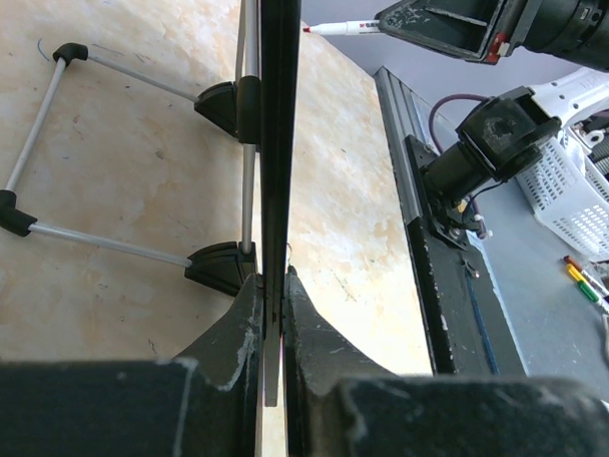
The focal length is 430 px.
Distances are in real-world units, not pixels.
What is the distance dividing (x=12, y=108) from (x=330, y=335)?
242 millimetres

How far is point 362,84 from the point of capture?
66.8 cm

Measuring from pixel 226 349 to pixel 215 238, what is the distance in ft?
0.678

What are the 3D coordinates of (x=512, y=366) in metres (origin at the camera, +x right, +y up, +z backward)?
(0.204, -0.136, -0.438)

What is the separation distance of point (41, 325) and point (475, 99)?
79.7cm

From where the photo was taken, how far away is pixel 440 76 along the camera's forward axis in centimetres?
79.2

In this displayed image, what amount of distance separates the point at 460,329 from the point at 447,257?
0.096m

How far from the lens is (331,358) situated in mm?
81

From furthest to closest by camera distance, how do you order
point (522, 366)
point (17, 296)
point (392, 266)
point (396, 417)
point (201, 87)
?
point (522, 366)
point (392, 266)
point (201, 87)
point (17, 296)
point (396, 417)

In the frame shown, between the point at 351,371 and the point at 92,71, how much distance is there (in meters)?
0.304

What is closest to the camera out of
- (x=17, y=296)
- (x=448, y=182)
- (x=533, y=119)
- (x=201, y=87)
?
(x=17, y=296)

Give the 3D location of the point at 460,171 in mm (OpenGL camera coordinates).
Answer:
(185, 68, -532)

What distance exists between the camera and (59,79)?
10.67 inches

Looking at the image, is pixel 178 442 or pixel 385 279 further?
pixel 385 279

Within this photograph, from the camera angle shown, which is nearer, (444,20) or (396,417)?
(396,417)

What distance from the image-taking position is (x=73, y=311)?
0.197 meters

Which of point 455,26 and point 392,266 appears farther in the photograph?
point 392,266

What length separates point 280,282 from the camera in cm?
11.1

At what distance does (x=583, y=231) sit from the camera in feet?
2.922

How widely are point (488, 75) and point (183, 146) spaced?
66.5 centimetres

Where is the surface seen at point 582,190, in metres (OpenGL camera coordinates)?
(0.508, 0.069, -0.825)

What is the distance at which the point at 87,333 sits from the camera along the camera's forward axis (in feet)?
0.642

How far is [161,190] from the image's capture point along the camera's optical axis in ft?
0.908
